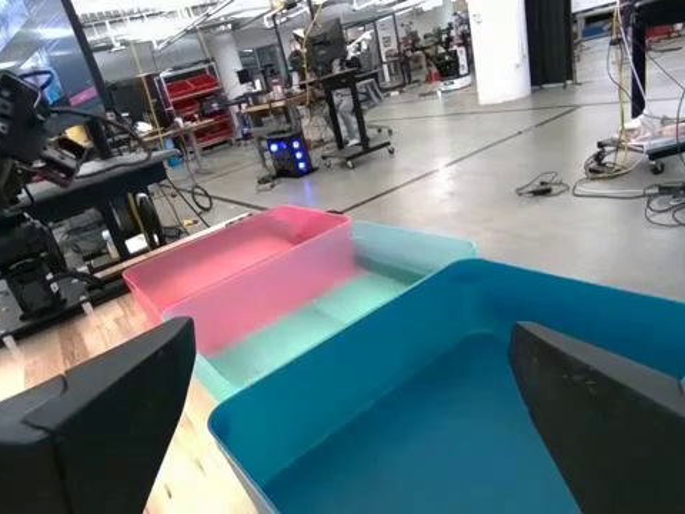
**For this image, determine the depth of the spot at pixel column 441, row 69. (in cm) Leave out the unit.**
583.8

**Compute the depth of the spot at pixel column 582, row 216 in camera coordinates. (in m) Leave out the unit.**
2.684

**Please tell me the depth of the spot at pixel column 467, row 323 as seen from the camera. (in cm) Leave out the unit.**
41.4

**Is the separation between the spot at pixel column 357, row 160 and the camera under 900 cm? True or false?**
true

